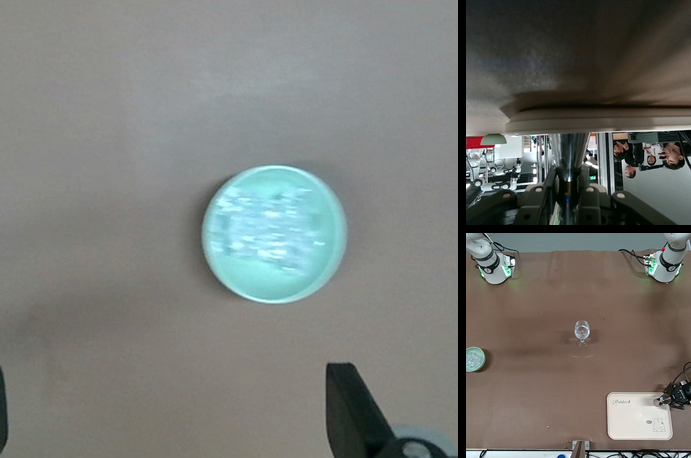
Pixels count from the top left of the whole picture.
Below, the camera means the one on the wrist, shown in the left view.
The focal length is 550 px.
The sideways correction needed to align the end effector with the bowl near x=235, y=277 is 2 inches right.
The forward distance from the fingertips along the tool axis to the bowl near x=235, y=277 is 15 inches.
